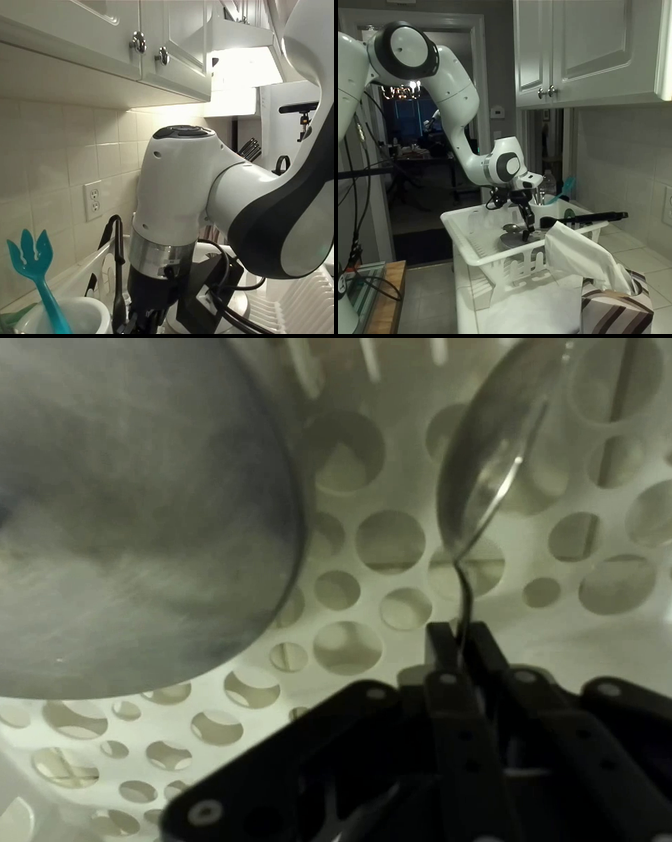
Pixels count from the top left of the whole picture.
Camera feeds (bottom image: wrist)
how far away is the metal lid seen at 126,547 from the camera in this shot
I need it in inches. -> 5.0
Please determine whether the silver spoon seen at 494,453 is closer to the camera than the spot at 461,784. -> No.
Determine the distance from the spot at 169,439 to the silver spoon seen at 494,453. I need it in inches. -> 3.3
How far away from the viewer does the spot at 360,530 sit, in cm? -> 16.2
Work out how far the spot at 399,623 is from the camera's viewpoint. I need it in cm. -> 18.1
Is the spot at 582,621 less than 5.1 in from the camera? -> No.
